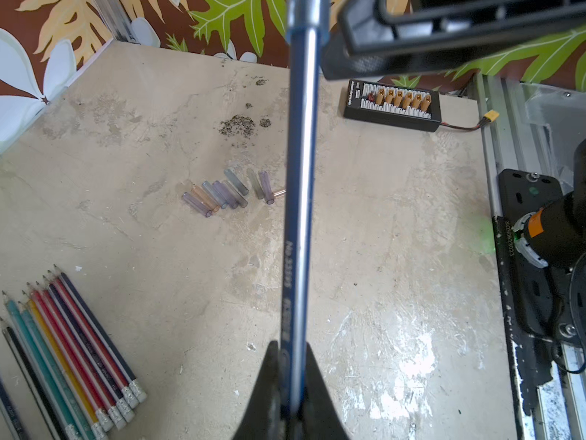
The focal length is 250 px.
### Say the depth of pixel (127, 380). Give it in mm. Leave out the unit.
236

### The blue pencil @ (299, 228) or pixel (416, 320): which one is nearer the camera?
blue pencil @ (299, 228)

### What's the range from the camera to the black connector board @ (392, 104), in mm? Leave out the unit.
384

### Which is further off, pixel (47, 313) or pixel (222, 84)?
pixel (222, 84)

